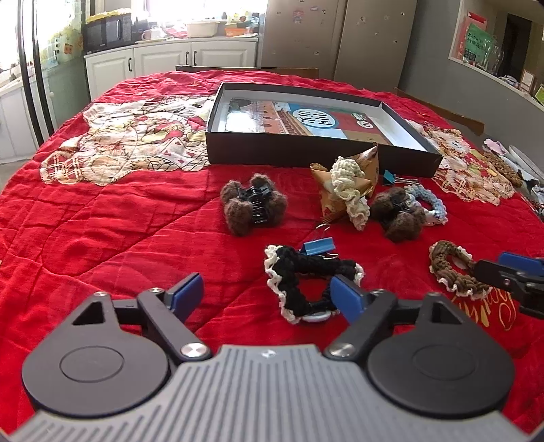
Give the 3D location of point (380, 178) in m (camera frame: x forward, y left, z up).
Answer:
(0.300, -0.143, 0.048)

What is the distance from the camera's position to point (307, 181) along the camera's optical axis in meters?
0.28

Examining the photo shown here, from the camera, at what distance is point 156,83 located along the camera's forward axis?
51.9 cm

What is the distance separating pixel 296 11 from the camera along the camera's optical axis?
1057 mm

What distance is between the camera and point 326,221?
0.753 ft

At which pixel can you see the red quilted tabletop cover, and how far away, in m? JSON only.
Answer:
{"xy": [119, 218], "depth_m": 0.208}

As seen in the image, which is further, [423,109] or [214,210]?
[423,109]

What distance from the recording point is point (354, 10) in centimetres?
103.7

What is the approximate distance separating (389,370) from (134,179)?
0.28m

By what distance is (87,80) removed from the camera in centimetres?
151.2

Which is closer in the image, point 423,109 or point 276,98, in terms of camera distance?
point 276,98

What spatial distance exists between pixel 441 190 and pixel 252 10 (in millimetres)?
2021

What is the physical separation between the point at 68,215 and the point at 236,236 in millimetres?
182

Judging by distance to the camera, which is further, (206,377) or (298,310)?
(298,310)

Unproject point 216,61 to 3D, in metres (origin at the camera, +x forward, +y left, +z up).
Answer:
(1.536, 0.376, 1.099)

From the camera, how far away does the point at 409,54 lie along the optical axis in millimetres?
1256

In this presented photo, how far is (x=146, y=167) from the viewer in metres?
0.27

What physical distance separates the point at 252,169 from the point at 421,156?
227 millimetres
